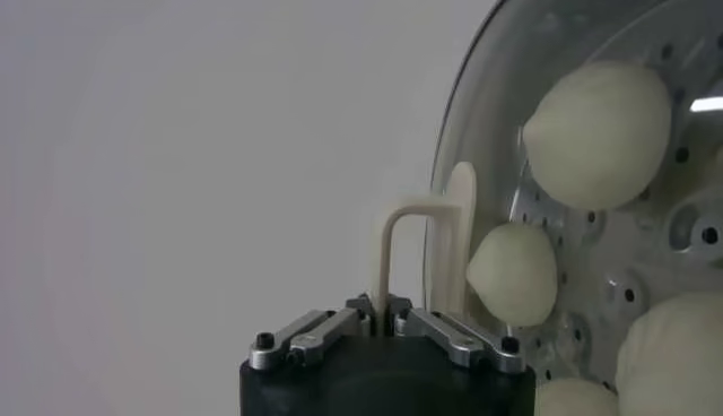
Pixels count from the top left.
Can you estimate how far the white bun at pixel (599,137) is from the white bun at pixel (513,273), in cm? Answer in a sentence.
I'd say 10.5 centimeters.
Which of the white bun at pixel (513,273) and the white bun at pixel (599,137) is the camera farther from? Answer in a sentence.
The white bun at pixel (513,273) is farther.
